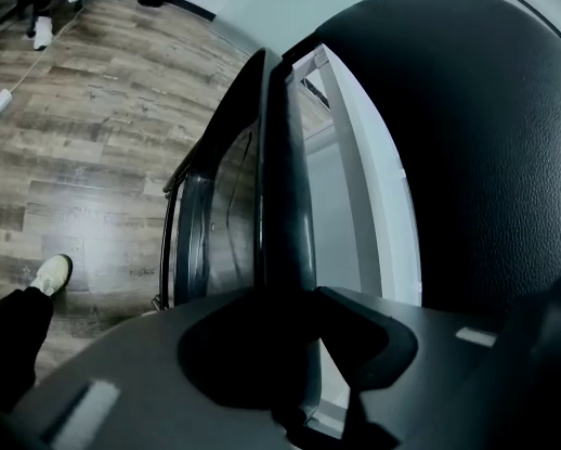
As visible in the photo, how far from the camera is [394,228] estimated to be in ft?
0.971

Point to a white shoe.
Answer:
[53, 274]

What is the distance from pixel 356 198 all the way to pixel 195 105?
1047 millimetres

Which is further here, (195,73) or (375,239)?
(195,73)

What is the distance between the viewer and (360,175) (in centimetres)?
26.8

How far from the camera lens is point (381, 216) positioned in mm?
242

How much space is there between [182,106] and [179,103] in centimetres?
2.8

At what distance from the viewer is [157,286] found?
0.594m

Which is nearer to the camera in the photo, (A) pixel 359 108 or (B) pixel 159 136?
(A) pixel 359 108

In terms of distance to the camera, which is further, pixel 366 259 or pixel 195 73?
pixel 195 73

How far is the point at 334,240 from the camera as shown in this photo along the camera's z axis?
98.4 cm

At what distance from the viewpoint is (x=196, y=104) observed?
0.774m

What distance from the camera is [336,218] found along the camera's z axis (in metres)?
0.968

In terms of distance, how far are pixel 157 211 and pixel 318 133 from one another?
1.067 m

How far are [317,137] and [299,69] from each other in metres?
0.621

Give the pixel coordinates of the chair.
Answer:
(480, 139)

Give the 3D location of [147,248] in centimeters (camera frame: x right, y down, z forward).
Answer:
(-55.8, 10.9, 59.1)

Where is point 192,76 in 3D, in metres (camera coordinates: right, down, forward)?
(-0.595, -0.935, 0.742)

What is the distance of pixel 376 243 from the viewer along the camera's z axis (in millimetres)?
246
